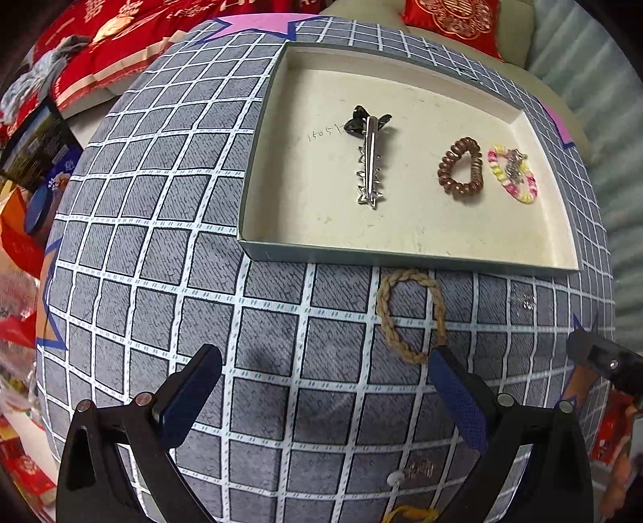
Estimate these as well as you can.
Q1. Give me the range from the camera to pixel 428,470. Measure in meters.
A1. 0.127 m.

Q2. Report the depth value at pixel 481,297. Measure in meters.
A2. 0.156 m.

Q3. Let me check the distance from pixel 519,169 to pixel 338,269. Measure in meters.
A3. 0.234 m.

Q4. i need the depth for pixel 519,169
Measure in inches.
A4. 7.4 in.

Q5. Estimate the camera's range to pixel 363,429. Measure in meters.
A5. 0.131 m.

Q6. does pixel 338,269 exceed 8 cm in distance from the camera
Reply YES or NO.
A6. YES.

